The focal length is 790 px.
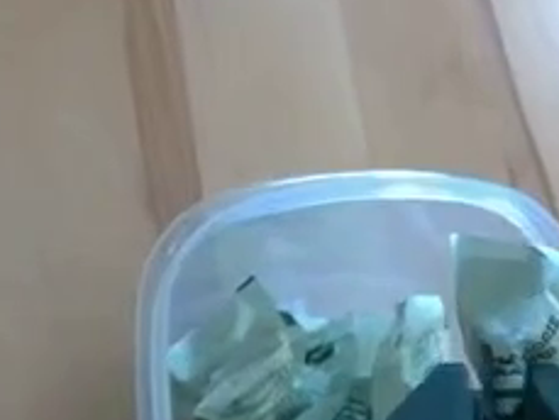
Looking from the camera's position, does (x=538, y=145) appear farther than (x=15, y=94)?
Yes

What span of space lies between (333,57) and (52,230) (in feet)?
0.272

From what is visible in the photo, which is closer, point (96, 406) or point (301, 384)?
point (301, 384)

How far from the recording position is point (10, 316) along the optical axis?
0.545 feet

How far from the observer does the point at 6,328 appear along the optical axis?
0.543ft

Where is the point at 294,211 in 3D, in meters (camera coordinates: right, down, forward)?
(0.003, 0.000, 0.134)

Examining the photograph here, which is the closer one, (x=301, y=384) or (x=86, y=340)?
(x=301, y=384)

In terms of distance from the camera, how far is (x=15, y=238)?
0.172m

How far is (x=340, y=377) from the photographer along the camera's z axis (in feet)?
0.421

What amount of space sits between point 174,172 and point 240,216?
0.190 ft

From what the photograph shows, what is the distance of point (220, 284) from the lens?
13.7 centimetres

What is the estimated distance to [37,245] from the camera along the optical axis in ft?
0.566

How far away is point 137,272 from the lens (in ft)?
0.581

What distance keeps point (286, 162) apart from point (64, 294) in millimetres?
59

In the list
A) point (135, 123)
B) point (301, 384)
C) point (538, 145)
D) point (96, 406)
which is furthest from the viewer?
point (538, 145)

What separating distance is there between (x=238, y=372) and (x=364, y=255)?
0.029 m

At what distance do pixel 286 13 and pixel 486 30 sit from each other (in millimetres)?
63

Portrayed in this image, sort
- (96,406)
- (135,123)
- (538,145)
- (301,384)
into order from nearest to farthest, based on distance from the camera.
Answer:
(301,384) < (96,406) < (135,123) < (538,145)

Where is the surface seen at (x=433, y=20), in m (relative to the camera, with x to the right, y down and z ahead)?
(0.044, -0.054, 0.227)

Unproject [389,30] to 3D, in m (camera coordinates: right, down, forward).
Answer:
(0.031, -0.049, 0.221)

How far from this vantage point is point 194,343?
0.463 ft

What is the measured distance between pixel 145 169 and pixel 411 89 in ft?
0.249

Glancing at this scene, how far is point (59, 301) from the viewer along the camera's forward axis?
0.558 feet
